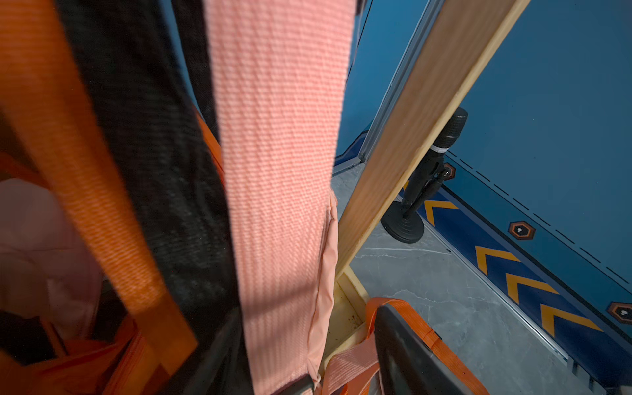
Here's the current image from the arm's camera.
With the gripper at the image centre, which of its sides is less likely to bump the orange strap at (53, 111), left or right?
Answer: right
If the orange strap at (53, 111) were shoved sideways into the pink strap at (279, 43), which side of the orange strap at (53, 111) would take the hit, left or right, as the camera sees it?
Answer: right
